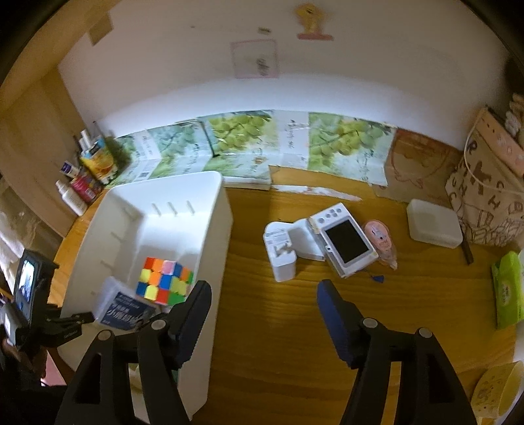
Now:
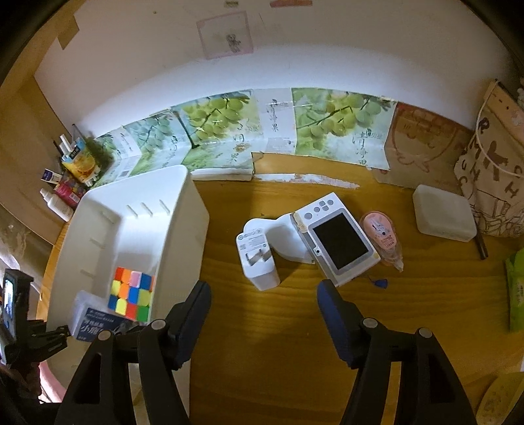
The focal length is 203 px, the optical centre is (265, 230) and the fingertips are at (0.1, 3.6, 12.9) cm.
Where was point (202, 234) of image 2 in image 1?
[228, 233]
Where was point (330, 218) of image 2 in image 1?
[338, 223]
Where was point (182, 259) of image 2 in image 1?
[213, 253]
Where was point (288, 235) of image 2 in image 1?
[303, 236]
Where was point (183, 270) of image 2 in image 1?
[212, 263]
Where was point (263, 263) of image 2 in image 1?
[287, 255]
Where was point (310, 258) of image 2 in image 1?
[321, 255]
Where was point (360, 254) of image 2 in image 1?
[363, 251]
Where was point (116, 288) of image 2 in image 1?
[146, 276]
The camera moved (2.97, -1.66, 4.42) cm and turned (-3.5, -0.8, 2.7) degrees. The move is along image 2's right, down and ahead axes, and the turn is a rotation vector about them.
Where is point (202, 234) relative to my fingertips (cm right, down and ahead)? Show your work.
Same point in image 1: (228, 233)
Lens distortion: small
Corrected for the turn = (228, 233) rotated by (3.5, 0.8, -2.7) degrees = (231, 222)
Shift in x = 231 − 202 = 29 px
Pixels from centre = 231 − 265 = -34 px
Depth = (focal length × move right − pixels from centre × move ahead) ÷ shift = (203 × 2.97 − (-34) × 4.42) ÷ 29 = (602.91 − (-150.28)) ÷ 29 = 753.19 ÷ 29 = 26.0 cm
Right of the camera ≈ -8.3 cm
Down from the camera ≈ 0.4 cm
Offset = (right, down, depth) − fingertips = (-8.3, 0.4, 26.0) − (0.1, 3.6, 12.9) = (-8.4, -3.2, 13.1) cm
Would closing now pinch that exact spot? no
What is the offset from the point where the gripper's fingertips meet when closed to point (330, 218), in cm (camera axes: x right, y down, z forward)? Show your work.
Same point in image 1: (338, 223)
Lens distortion: too large to triangulate
Depth by eye ≈ 20.4 cm
Right of the camera ≈ 6.8 cm
Down from the camera ≈ -1.3 cm
Offset = (right, down, depth) − fingertips = (6.8, -1.3, 20.4) − (0.1, 3.6, 12.9) = (6.7, -4.9, 7.5) cm
Would closing now pinch that exact spot? no
